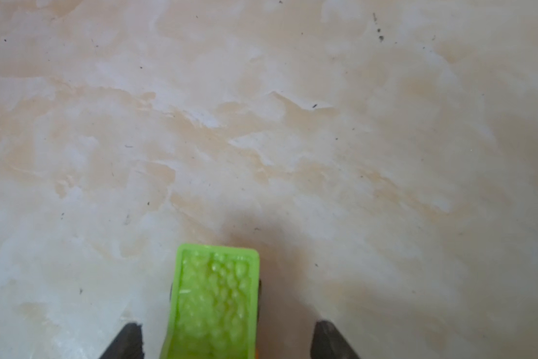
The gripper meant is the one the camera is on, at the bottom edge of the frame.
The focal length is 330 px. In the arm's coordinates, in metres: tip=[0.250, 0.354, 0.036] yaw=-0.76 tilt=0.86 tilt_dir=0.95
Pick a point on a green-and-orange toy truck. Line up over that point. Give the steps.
Green-and-orange toy truck: pixel (215, 319)
Where the gripper would land: (222, 338)
Gap right in the image ≈ -0.001 m
Gap up in the image ≈ 0.006 m
Image right, in the arm's axes = (cos(yaw), sin(yaw)) = (cos(-0.76), sin(-0.76)) = (0.725, -0.689)
Image up, in the arm's axes = (-sin(yaw), cos(yaw)) = (0.689, 0.725)
Move = gap right × image right + gap up × image up = -0.001 × (0.725, -0.689) + 0.006 × (0.689, 0.725) = (0.003, 0.005) m
New position = tip + move = (0.250, 0.354) + (0.003, 0.005) = (0.253, 0.359) m
Distance to move = √(0.003² + 0.005²) = 0.006 m
Already lined up (within 0.02 m)? 0.006 < 0.02, so yes
